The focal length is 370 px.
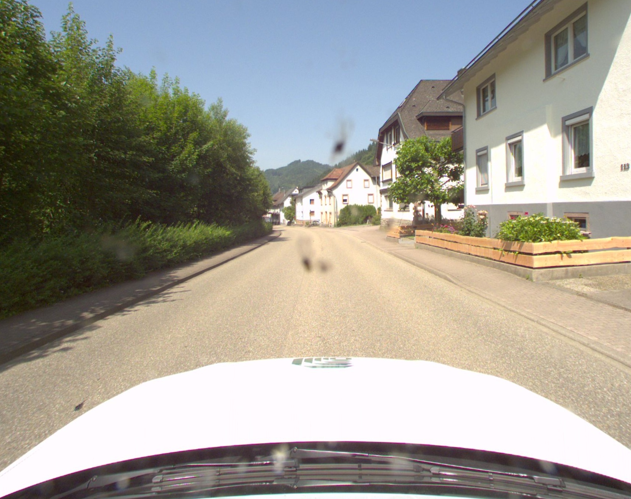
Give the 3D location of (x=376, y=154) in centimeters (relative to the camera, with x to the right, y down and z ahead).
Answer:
(599, -928, 3531)

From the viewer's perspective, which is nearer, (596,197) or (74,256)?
(74,256)

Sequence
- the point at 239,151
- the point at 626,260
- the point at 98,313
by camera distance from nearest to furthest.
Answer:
the point at 98,313, the point at 626,260, the point at 239,151

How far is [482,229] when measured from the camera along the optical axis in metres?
15.8

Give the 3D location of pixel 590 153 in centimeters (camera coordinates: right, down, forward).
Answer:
(714, -246, 931)

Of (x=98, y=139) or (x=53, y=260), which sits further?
(x=98, y=139)

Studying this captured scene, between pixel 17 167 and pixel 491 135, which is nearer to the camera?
pixel 17 167

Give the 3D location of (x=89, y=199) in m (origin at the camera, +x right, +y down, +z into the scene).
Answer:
(-9.30, -2.05, 15.02)

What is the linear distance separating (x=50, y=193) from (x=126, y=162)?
16.5ft

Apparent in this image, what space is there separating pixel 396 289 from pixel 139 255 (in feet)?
23.4

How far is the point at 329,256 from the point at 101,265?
8879 millimetres

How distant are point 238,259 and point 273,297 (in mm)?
9377

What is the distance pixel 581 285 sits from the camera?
7495 mm

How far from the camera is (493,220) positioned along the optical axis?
14498 mm

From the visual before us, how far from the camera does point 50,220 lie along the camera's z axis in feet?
46.4

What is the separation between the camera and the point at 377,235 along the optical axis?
99.2ft

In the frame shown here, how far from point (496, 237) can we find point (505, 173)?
173 inches

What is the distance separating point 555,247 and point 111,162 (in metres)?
15.8

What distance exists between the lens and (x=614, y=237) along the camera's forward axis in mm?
8170

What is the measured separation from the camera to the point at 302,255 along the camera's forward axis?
52.7ft

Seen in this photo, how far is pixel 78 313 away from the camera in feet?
22.0

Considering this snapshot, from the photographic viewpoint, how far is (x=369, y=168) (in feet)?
234

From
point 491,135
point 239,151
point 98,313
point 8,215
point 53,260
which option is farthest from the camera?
point 239,151
